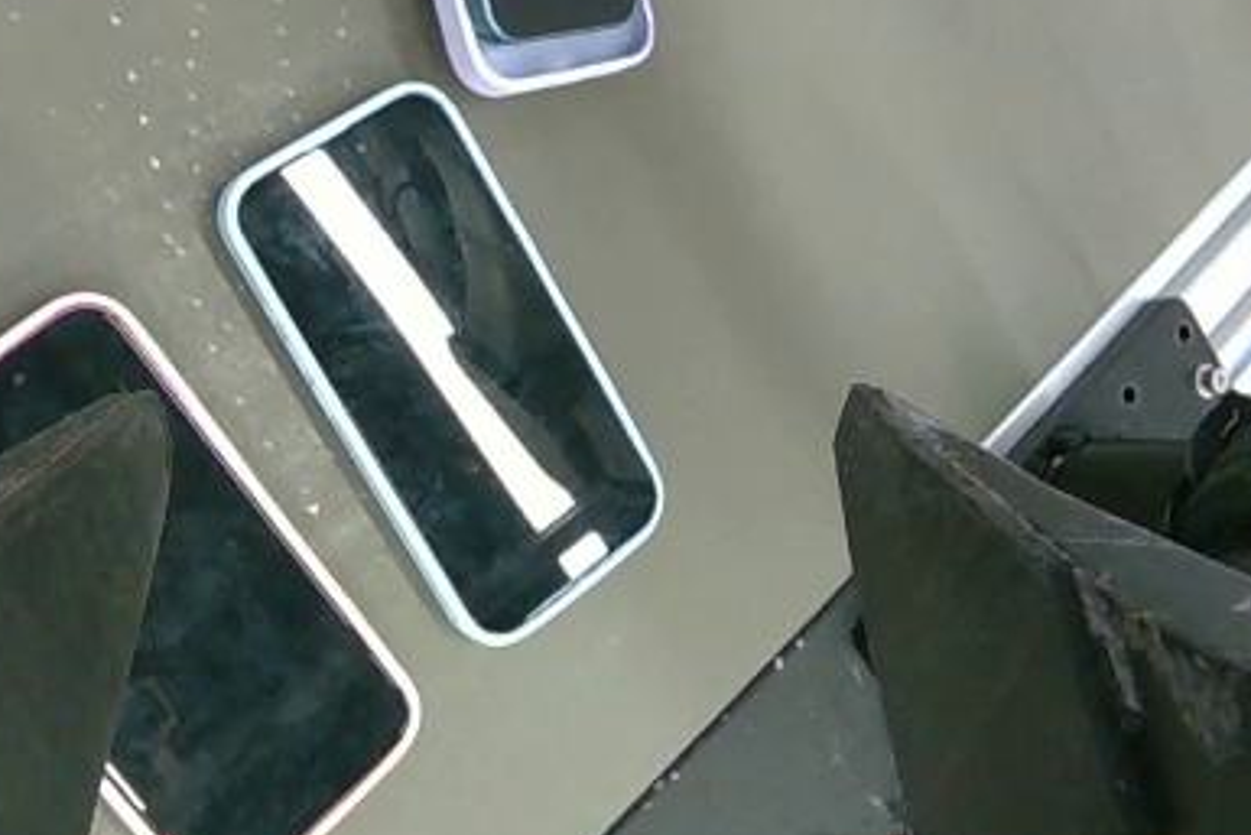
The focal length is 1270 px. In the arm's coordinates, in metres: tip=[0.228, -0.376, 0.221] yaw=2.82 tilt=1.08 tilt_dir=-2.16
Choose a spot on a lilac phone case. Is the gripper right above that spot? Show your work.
Lilac phone case: at (554, 63)
Where the gripper would land: (162, 441)
Gap right in the image: about 0.108 m
Gap up in the image: about 0.111 m
Image right, in the arm's axes = (cos(yaw), sin(yaw)) = (cos(2.82), sin(2.82)) = (-0.949, 0.316)
Image up, in the arm's axes = (-sin(yaw), cos(yaw)) = (-0.316, -0.949)
Move = gap right * image right + gap up * image up = 0.108 * (-0.949, 0.316) + 0.111 * (-0.316, -0.949) = (-0.138, -0.071) m
Goal = tip + move = (0.228, -0.376) + (-0.138, -0.071) = (0.090, -0.447) m
Length of the move = sqrt((-0.138)^2 + (-0.071)^2) = 0.155 m
Lined up (within 0.02 m)? 0.155 >= 0.02, so no
